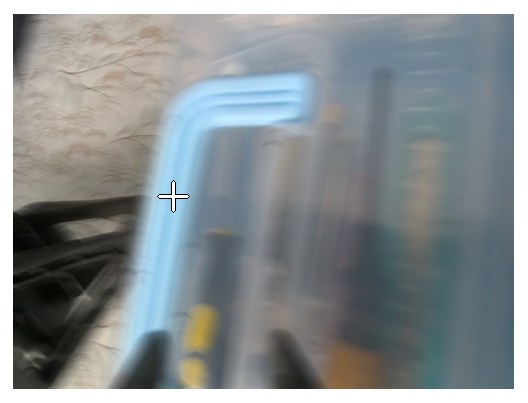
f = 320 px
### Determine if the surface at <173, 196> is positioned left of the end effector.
yes

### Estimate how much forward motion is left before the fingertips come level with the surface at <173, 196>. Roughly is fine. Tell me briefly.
4 cm or so.

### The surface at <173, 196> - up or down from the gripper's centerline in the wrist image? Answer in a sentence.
The answer is up.

